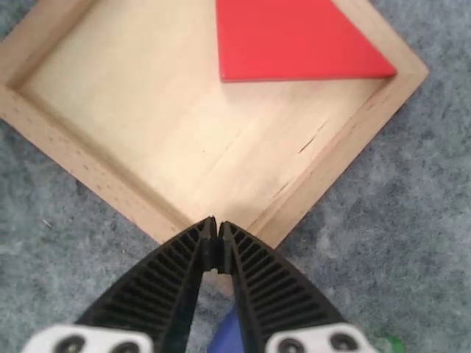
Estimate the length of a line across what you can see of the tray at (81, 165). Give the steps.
True span ≈ 14.1 cm
Edge pixels: (8, 123), (385, 123)
Span in pixels = 385 - 8 = 377 px
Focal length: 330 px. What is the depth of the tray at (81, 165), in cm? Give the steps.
Depth = focal length · true span / span in pixels = 330 · 14.1 / 377 = 12.3 cm
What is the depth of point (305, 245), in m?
0.14
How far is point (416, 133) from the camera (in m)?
0.14
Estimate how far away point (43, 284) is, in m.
0.13
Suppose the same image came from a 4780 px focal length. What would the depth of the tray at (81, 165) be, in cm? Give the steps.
Depth = focal length · true span / span in pixels = 4780 · 14.1 / 377 = 178.8 cm
